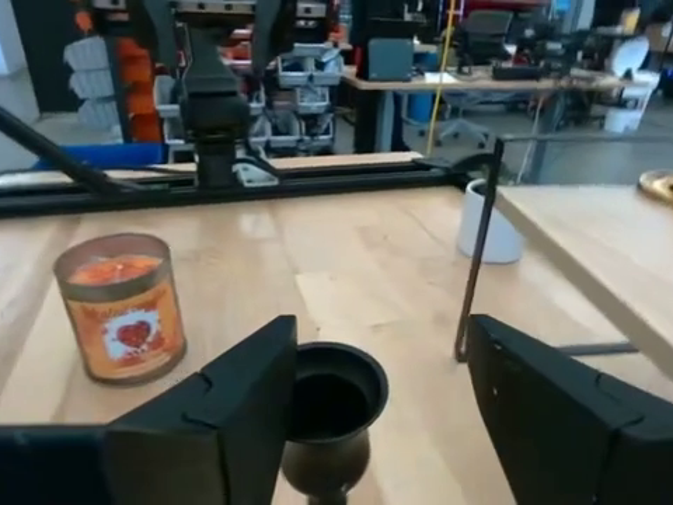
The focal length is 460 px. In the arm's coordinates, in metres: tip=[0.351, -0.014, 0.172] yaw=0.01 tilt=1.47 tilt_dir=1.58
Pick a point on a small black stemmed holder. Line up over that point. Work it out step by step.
Small black stemmed holder: pixel (340, 394)
Where the gripper would land: (376, 392)
Offset right in the picture ≈ -0.010 m
Offset up in the picture ≈ 0.004 m
Picture right, in the arm's axes = (cos(yaw), sin(yaw)) = (cos(0.01), sin(0.01)) = (1.000, 0.010)
Picture up, in the arm's axes = (-sin(yaw), cos(yaw)) = (-0.010, 1.000)
Move = offset right × picture right + offset up × picture up = -0.010 × (1.000, 0.010) + 0.004 × (-0.010, 1.000) = (-0.010, 0.004) m
New position = tip + move = (0.351, -0.014) + (-0.010, 0.004) = (0.341, -0.010) m
Length of the move = √((-0.010)² + 0.004²) = 0.011 m
Lined up to begin with (within 0.02 m)? 0.011 < 0.02, so yes
